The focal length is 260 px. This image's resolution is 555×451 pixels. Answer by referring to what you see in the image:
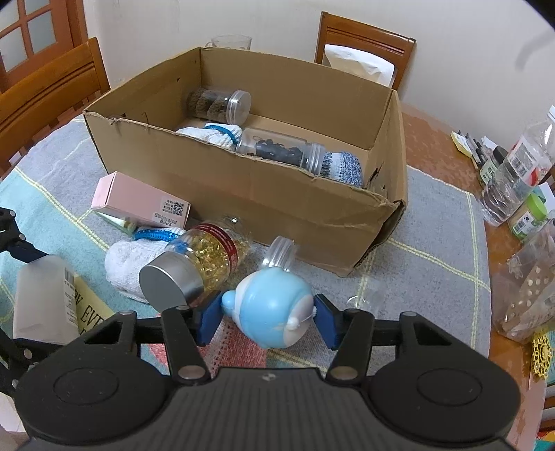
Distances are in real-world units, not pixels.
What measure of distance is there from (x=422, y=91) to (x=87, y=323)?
1223 mm

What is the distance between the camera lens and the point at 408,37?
25.72 inches

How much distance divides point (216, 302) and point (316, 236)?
93 mm

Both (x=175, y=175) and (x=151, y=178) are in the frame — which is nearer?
(x=175, y=175)

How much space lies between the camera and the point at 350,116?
0.303 m

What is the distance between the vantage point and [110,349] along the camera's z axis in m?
0.059

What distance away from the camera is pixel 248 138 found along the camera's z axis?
22.9 cm

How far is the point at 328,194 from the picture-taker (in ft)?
0.492

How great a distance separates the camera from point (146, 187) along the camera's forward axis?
0.183m

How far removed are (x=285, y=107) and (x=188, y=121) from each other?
142 mm

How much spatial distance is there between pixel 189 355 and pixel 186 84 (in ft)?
1.197

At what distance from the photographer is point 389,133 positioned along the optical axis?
23.3cm

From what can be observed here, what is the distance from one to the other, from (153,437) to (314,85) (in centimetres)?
35.5

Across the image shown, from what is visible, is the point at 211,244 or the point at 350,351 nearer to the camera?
the point at 350,351

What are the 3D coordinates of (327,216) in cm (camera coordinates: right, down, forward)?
(3.8, -1.4, 16.6)

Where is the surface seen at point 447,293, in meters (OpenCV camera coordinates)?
(0.186, 0.058, 0.218)

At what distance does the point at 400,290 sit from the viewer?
218 millimetres

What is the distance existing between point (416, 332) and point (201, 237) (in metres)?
0.137

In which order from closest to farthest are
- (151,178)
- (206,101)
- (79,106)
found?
(151,178), (206,101), (79,106)

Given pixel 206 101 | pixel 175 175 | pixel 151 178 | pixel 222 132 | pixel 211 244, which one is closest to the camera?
pixel 211 244

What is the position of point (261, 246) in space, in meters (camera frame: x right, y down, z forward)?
(-0.007, 0.008, 0.233)

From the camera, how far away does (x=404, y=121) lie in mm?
425

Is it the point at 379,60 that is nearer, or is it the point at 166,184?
the point at 166,184
